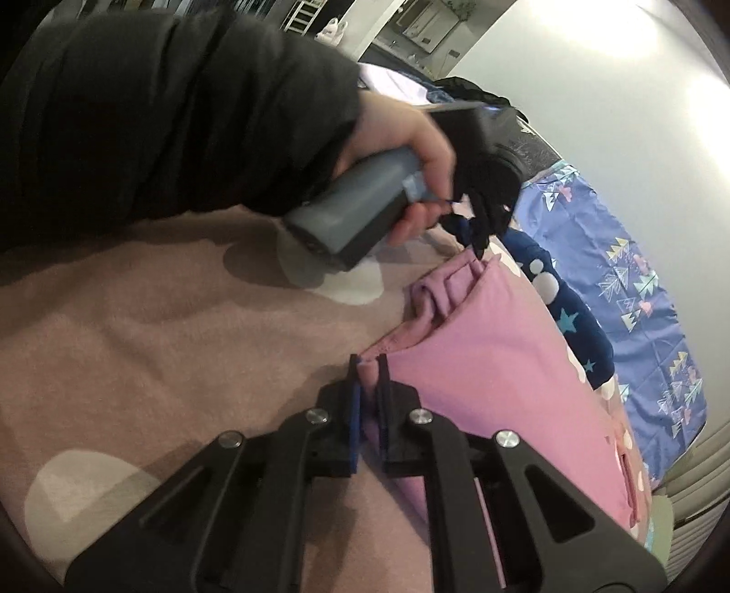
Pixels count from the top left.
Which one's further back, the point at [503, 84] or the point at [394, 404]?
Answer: The point at [503, 84] is the more distant one.
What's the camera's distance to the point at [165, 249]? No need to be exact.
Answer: I'd say 11 cm.
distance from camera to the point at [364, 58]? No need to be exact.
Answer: 213 cm or so.
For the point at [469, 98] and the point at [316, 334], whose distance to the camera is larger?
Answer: Farther: the point at [469, 98]
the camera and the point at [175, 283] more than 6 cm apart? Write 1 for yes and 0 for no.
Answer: 1
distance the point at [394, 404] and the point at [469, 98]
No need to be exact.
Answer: approx 153 cm
